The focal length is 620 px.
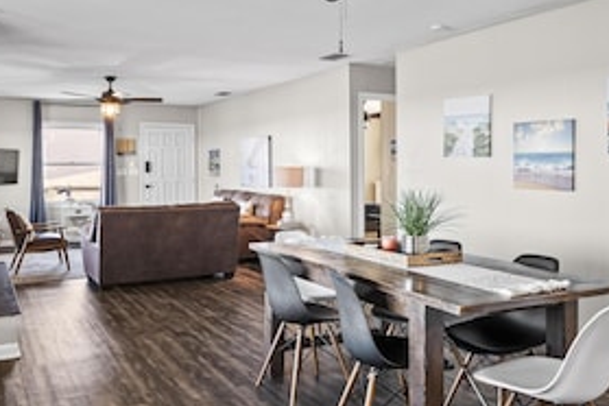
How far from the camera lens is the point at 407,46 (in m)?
6.11

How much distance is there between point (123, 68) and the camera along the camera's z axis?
7.50 metres

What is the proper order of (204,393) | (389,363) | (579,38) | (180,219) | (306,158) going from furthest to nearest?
(306,158) → (180,219) → (579,38) → (204,393) → (389,363)

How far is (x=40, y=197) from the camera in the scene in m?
10.7

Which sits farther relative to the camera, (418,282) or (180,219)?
(180,219)

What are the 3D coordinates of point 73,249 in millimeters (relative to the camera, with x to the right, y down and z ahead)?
(-3729, 740, 9834)

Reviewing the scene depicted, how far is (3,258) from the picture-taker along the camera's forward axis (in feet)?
29.4

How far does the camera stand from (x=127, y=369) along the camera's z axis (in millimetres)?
4041

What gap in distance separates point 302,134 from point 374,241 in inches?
188

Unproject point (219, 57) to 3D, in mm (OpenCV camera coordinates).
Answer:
(-961, -1621, 6791)

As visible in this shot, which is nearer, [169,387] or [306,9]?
[169,387]

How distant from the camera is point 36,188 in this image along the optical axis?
34.8 ft

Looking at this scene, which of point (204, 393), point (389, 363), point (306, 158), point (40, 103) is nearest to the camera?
point (389, 363)

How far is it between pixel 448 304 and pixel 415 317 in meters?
0.23

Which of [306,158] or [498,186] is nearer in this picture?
[498,186]

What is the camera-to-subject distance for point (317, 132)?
8.15 meters

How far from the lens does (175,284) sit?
22.4 ft

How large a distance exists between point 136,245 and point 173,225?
445 millimetres

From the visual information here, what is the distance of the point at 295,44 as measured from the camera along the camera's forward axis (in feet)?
20.0

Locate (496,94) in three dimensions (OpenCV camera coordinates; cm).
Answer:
(160, -92, 523)

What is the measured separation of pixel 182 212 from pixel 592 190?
4.10 m

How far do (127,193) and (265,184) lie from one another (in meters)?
3.39

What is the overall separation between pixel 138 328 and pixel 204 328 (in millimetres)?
535
